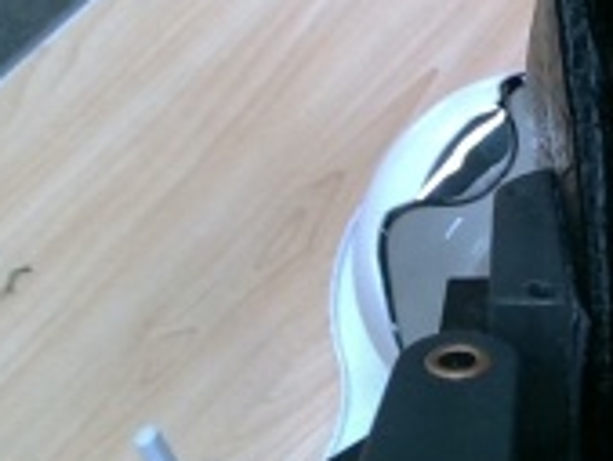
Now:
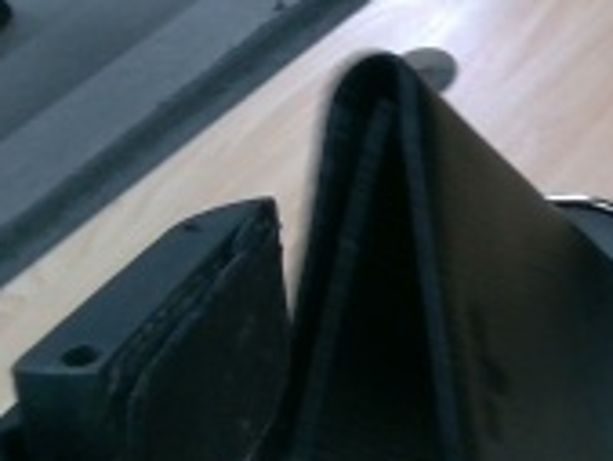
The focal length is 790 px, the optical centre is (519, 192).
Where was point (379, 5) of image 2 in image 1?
out of view
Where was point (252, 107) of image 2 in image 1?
out of view
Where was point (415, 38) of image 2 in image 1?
out of view
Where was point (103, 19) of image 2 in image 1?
out of view
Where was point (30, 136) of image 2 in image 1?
out of view
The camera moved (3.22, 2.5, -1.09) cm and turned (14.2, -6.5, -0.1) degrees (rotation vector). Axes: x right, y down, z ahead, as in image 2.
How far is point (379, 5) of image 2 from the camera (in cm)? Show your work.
Same point in image 1: out of view, so can't triangulate
Depth by eye ≈ 54.5 cm
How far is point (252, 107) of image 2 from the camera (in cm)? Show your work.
Same point in image 1: out of view, so can't triangulate
Depth by eye ≈ 50.5 cm
